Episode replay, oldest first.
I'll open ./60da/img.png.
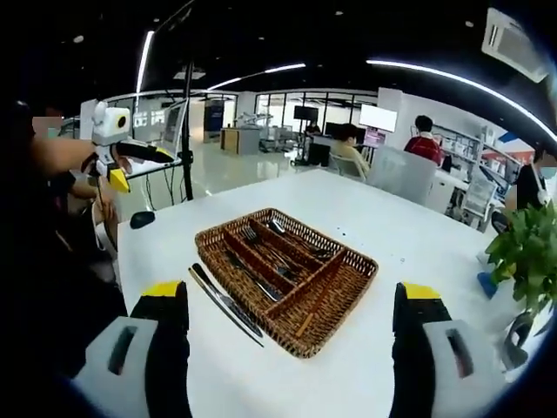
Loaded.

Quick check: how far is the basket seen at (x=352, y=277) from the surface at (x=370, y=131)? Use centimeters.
It's about 323.3 cm.
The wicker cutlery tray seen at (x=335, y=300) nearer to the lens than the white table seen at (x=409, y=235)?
Yep.
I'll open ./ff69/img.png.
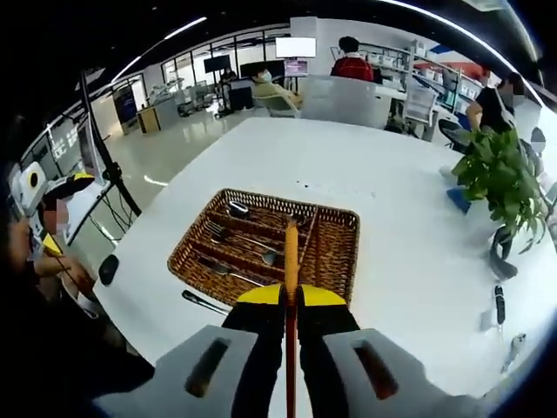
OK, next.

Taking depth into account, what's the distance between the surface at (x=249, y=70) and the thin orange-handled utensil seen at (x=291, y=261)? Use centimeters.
Approximately 540.5 cm.
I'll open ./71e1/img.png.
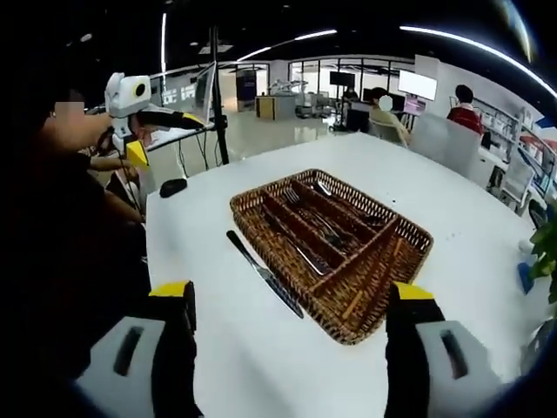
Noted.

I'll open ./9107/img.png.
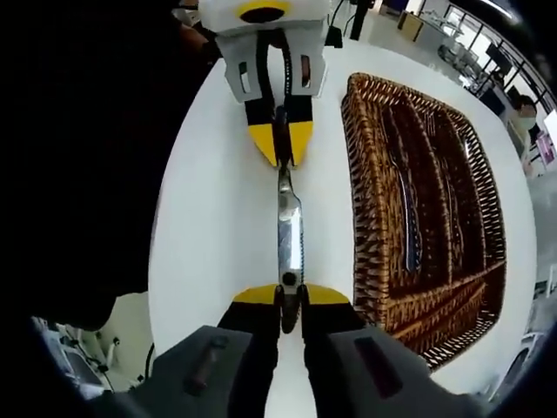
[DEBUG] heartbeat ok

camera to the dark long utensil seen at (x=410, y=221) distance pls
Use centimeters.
Estimated at 16.9 cm.
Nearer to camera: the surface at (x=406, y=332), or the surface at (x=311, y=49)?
Should be the surface at (x=311, y=49).
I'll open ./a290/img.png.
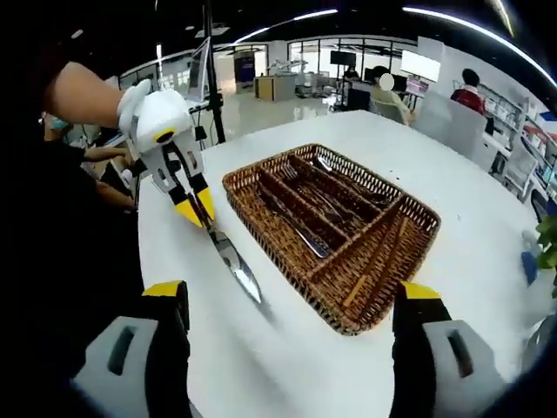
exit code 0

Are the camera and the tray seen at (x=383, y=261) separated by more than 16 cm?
Yep.
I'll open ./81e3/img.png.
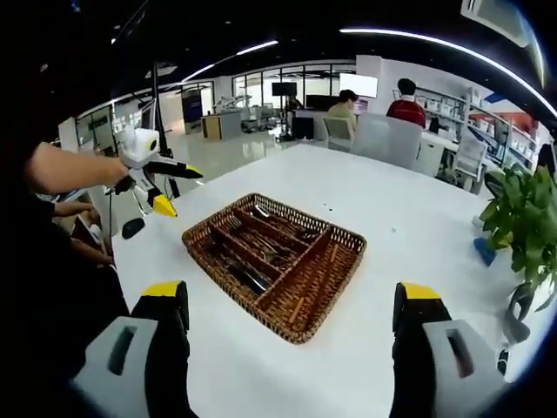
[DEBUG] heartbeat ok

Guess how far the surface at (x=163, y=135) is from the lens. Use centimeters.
The depth is 65.2 cm.
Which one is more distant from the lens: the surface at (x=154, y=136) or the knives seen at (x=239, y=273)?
I'd go with the knives seen at (x=239, y=273).
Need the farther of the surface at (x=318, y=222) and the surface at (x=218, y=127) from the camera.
Looks like the surface at (x=218, y=127).
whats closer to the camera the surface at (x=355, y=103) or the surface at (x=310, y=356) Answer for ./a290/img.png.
The surface at (x=310, y=356) is the nearer one.
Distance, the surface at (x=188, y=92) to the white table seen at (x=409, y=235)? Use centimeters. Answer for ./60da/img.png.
It comes to 107.8 cm.
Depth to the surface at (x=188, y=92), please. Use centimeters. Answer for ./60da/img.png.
Depth: 61.7 cm.
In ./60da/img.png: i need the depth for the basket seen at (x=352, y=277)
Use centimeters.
Somewhere near 37.6 cm.
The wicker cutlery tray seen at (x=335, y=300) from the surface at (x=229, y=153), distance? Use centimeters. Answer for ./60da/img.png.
Straight line: 555.2 cm.
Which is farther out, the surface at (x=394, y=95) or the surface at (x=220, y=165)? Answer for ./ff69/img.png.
It's the surface at (x=394, y=95).
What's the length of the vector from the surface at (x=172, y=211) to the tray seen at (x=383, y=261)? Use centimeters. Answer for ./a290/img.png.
Roughly 42.4 cm.
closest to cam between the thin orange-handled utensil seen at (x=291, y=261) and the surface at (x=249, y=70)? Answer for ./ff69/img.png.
It's the thin orange-handled utensil seen at (x=291, y=261).
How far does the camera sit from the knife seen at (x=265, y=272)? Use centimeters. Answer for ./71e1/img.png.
Its depth is about 29.2 cm.
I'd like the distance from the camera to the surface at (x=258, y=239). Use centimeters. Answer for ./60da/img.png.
The camera is 47.4 cm from the surface at (x=258, y=239).
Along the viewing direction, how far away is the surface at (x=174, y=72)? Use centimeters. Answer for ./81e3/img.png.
I'd say 404.8 cm.
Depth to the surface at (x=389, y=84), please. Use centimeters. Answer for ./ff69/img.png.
The depth is 338.5 cm.
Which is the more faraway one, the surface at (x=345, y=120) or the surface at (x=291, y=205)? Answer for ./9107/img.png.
The surface at (x=345, y=120) sits farther back.
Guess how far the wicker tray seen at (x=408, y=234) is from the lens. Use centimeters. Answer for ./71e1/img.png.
It's 31.6 cm away.
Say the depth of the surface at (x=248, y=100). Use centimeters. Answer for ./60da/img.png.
Around 609.5 cm.
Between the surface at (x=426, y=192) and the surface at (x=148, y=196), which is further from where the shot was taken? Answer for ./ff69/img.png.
the surface at (x=148, y=196)
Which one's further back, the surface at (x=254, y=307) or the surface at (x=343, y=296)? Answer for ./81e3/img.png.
That's the surface at (x=343, y=296).
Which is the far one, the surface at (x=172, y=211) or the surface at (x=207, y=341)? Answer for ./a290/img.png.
It's the surface at (x=172, y=211).
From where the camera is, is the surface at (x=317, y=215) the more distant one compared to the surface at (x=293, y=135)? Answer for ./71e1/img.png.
Nope.
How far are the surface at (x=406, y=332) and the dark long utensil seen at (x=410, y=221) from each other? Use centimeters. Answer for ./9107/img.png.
approx 12.3 cm
